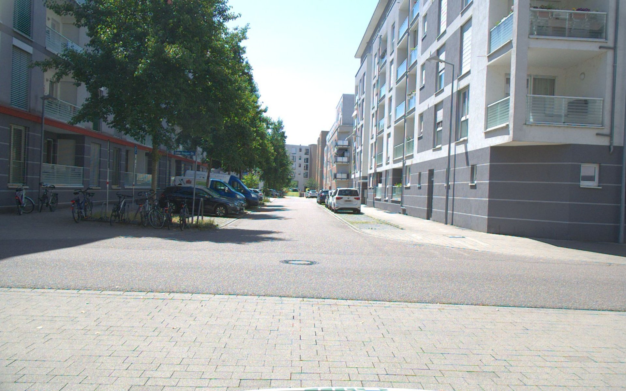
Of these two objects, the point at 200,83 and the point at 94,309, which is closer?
the point at 94,309

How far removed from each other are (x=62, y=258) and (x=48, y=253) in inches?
40.4

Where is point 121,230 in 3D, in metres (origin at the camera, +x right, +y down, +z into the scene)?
(-6.25, 1.16, 16.72)

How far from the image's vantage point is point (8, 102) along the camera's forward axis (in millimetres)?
19757

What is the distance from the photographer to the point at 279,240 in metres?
15.4

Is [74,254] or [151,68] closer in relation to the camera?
[74,254]

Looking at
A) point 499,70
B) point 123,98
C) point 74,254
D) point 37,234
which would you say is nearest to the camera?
point 74,254

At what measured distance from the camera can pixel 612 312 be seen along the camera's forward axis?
7.08 meters

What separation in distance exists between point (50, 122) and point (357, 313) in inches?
821

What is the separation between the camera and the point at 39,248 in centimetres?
1166

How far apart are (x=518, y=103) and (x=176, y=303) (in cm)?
1467

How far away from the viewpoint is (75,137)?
88.7ft

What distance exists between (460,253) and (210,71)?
11.9m

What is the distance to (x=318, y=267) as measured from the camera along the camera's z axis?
9.57m

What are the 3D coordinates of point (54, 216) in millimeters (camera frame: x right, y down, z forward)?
(-10034, 869, 20062)

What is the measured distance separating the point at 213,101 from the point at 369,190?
107ft

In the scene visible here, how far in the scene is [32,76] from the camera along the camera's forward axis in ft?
70.5

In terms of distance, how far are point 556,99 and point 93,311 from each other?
63.9ft

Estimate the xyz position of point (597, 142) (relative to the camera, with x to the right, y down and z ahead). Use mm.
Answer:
(9487, -1599, 17873)

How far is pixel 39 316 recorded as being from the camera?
18.9ft

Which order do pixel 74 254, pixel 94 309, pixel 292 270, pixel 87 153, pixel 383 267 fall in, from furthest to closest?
pixel 87 153 → pixel 74 254 → pixel 383 267 → pixel 292 270 → pixel 94 309

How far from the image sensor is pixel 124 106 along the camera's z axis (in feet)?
64.2

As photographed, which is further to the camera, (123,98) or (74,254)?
(123,98)
